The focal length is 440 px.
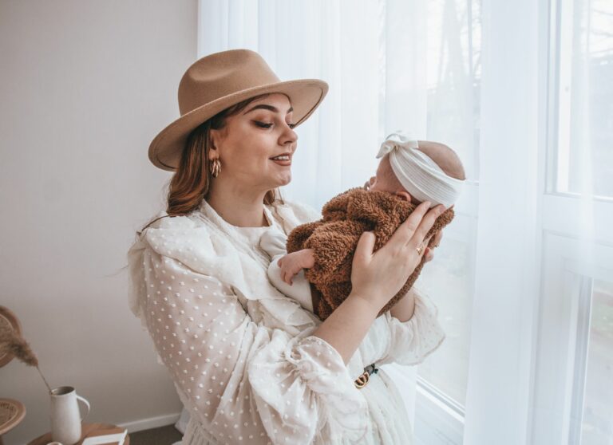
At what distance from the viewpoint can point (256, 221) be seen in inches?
49.3

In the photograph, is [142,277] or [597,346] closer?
[597,346]

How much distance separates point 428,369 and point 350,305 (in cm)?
49

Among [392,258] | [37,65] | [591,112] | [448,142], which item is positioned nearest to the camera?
[591,112]

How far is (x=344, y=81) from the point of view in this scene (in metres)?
1.43

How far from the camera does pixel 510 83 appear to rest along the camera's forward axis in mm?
858

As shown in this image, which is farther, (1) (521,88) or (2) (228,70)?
(2) (228,70)

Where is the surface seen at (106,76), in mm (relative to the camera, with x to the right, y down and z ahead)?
(-1097, -803, 2439)

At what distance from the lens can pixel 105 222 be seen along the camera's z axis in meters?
2.50

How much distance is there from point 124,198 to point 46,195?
38 cm

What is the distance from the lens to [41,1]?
2.30m

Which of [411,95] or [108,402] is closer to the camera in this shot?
[411,95]

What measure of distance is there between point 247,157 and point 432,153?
1.50 ft

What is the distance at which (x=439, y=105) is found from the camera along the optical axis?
1118mm

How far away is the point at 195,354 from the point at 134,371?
204cm

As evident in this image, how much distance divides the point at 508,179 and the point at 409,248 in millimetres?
236

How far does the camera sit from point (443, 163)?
0.91 m

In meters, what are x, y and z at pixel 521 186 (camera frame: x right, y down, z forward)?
(0.42, -0.07, 0.86)

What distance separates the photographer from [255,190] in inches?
46.8

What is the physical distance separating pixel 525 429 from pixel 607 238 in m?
0.40

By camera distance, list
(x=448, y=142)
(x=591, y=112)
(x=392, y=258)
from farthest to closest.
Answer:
(x=448, y=142), (x=392, y=258), (x=591, y=112)

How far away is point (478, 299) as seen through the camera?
0.95 m

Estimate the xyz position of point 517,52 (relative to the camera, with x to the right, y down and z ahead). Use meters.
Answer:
(0.40, -0.32, 0.84)
